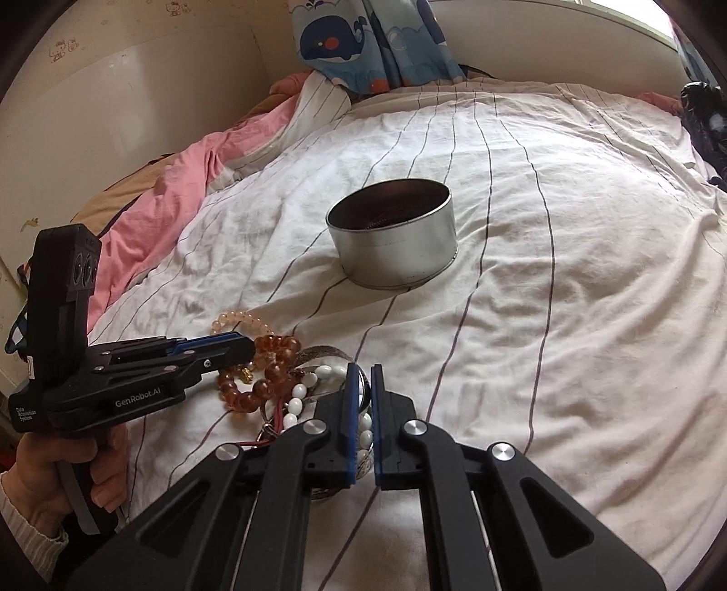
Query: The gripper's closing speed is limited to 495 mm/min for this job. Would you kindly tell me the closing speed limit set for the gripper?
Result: 495 mm/min
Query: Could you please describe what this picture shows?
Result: A gripper's dark jaws reach toward a pile of beaded bracelets on a bed with a striped white cloth, where a round metal container also sits, while a hand holds another black gripper at the left.
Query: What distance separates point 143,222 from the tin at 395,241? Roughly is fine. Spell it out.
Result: forty-three centimetres
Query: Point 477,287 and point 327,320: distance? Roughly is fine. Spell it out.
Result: eleven centimetres
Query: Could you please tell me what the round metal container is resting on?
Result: It is resting on the white striped cloth covering the bed.
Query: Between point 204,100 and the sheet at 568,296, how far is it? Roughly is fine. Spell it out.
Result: one hundred twenty-two centimetres
